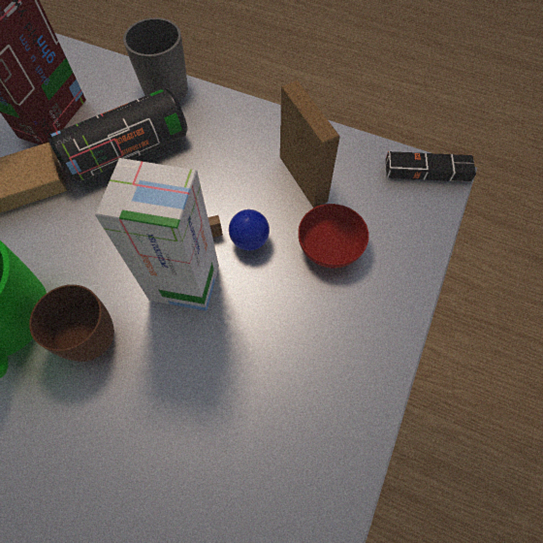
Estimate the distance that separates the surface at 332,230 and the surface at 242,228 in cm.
roughly 9.4 cm
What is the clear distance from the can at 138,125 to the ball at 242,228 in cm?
roughly 12.2 cm
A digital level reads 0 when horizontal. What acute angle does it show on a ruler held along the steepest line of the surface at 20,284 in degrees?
roughly 89 degrees
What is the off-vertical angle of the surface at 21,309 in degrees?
roughly 1 degree
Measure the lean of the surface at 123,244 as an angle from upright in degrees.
roughly 0 degrees
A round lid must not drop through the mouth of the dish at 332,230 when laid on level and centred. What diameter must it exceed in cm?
roughly 6.5 cm
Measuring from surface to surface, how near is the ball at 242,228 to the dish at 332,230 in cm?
roughly 2.8 cm
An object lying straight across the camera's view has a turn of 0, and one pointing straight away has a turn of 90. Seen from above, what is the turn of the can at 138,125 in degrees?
roughly 31 degrees
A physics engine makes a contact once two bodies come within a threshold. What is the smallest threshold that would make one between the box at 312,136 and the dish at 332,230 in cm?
roughly 1.2 cm
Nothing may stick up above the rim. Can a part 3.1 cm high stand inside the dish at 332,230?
no
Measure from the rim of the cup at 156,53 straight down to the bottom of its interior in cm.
roughly 6.9 cm
